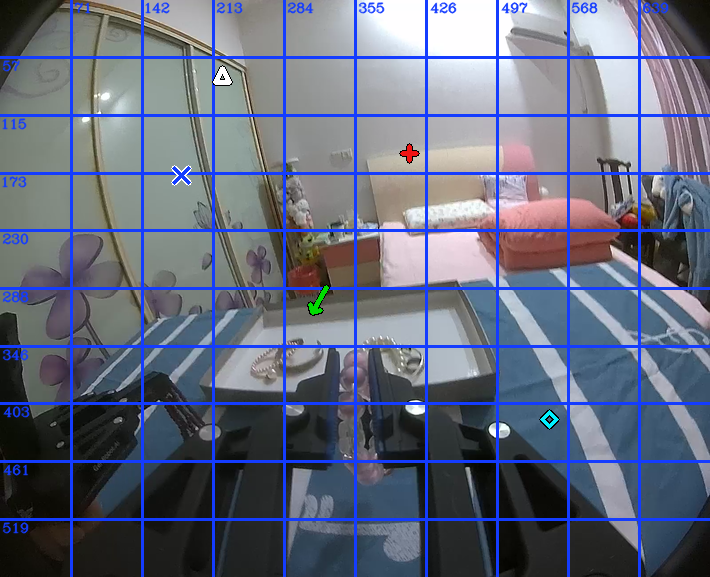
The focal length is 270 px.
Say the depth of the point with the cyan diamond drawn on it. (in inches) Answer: 6.9 in
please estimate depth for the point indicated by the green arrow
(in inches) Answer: 17.2 in
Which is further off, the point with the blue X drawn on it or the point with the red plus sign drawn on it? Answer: the point with the red plus sign drawn on it
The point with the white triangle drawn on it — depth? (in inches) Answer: 56.8 in
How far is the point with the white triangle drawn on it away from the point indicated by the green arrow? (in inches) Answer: 86.6 in
